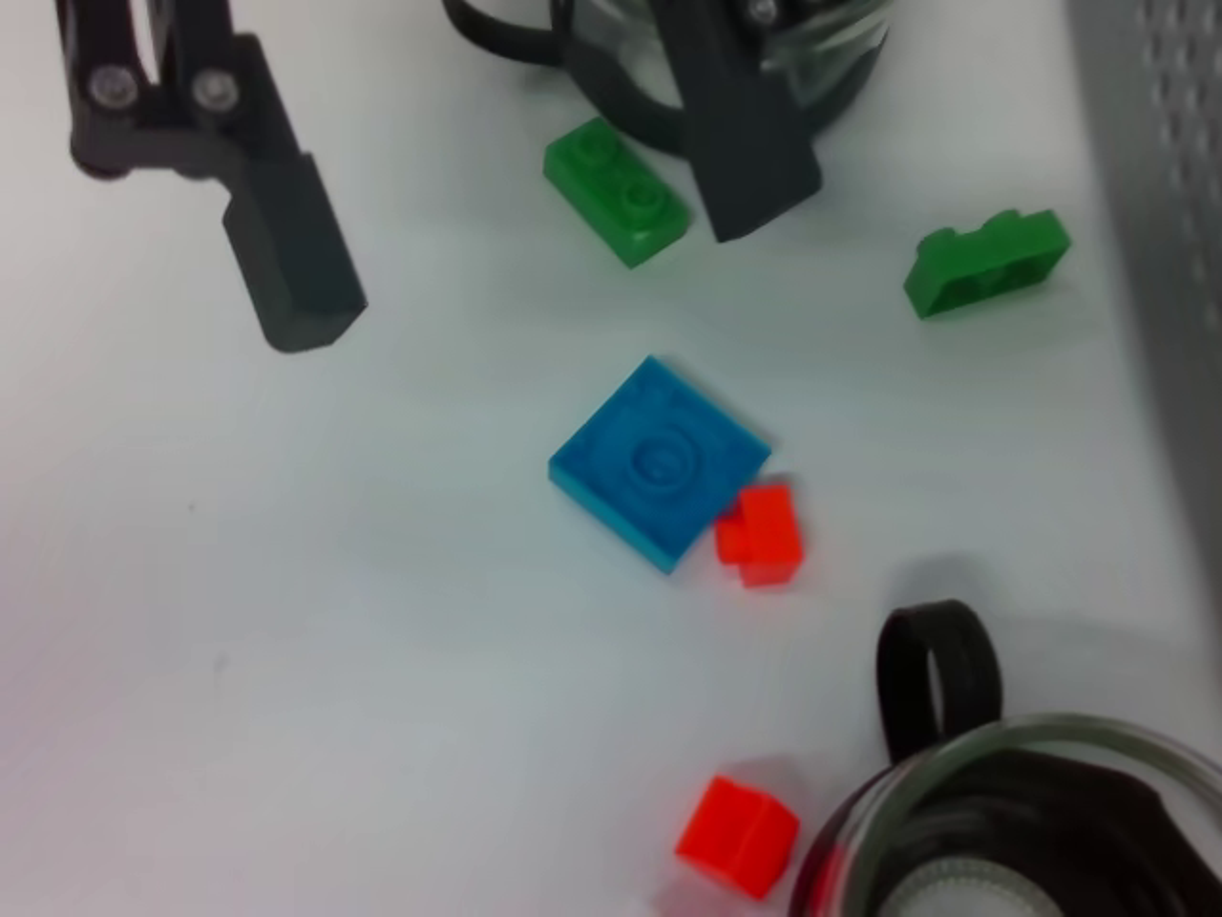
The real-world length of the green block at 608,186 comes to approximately 0.03 metres.
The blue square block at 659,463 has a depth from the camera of 0.22 metres.
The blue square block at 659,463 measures 0.03 metres across.
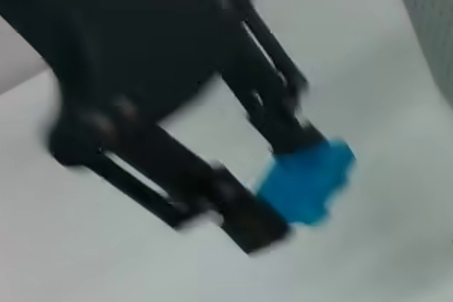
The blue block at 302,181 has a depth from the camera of 0.37 metres.
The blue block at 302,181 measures 0.03 metres across.
